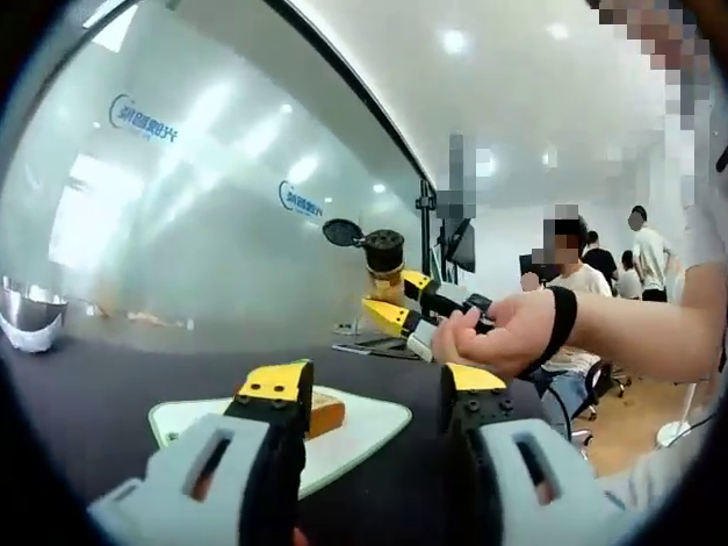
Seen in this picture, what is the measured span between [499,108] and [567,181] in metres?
1.376

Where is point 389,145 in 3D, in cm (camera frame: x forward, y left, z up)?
(160.1, -18.0, 91.8)

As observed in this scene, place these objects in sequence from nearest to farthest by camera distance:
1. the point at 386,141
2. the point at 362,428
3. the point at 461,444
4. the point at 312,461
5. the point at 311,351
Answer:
the point at 461,444
the point at 312,461
the point at 362,428
the point at 311,351
the point at 386,141

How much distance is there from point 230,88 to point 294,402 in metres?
0.918

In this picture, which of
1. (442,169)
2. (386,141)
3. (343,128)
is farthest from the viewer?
(442,169)

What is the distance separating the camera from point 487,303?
24.7cm

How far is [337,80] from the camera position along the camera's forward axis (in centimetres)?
107.7

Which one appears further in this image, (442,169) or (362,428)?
(442,169)

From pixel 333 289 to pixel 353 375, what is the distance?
1.845 ft

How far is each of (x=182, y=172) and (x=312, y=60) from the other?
3.105 ft

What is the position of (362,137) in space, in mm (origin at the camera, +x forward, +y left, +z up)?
(1292, 12, 795)

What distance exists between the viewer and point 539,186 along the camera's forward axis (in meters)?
2.153

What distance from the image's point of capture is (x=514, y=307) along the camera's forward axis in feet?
0.640

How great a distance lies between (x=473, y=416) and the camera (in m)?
0.066

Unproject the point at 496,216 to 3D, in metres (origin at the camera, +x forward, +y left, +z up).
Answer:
(2.799, -1.717, 0.721)

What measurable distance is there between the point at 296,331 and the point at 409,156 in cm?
174.6

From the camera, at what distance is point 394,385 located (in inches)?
17.26

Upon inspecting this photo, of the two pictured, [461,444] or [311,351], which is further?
[311,351]

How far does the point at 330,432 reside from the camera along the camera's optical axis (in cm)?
22.5

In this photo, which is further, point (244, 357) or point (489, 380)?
point (244, 357)

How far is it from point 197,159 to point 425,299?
0.676 m

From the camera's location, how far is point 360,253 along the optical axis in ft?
4.036

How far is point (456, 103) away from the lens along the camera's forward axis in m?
1.417
